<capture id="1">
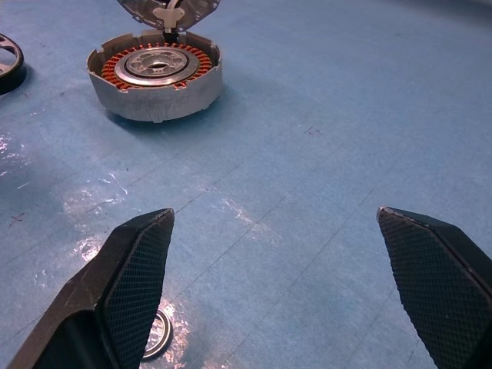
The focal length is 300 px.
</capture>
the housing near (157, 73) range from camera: 225 mm
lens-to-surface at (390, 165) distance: 209 mm
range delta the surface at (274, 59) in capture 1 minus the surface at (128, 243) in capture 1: 233 mm
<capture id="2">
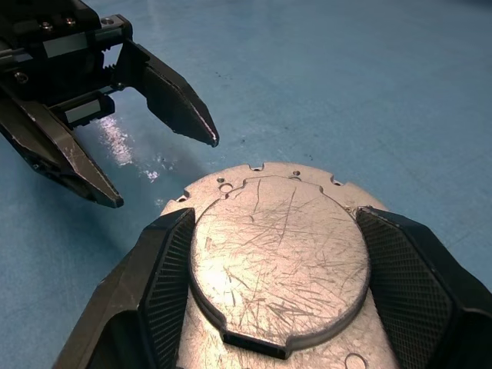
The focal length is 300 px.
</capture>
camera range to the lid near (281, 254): 90 mm
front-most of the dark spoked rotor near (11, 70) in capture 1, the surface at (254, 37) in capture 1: the dark spoked rotor near (11, 70) in capture 1
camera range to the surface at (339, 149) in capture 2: 202 mm
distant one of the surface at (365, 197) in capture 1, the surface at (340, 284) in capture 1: the surface at (365, 197) in capture 1
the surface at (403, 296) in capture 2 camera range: 75 mm
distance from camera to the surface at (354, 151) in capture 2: 200 mm
